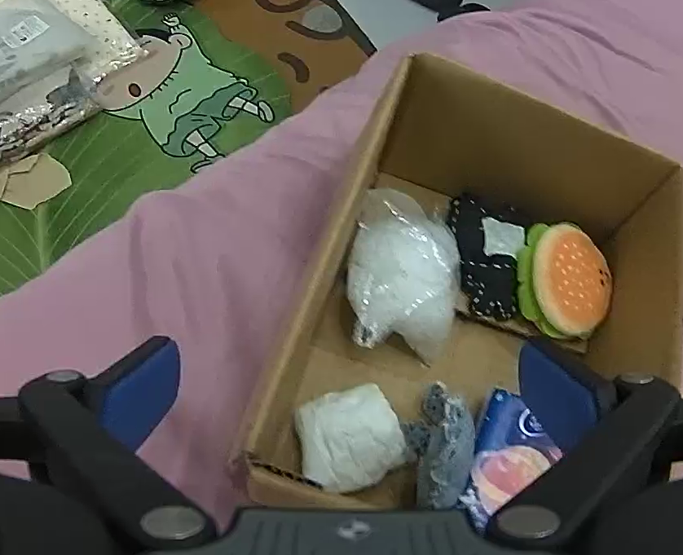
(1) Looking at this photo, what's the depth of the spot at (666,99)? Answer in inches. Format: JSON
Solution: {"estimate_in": 16.2}
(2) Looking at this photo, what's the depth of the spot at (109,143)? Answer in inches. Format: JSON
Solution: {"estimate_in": 32.8}
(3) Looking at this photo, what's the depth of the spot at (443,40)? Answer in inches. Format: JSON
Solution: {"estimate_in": 16.1}
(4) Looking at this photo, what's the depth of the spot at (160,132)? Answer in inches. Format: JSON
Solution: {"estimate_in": 33.8}
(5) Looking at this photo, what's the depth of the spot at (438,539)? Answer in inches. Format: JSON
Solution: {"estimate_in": 2.4}
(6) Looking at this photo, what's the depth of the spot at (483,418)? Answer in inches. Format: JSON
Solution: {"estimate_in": 10.5}
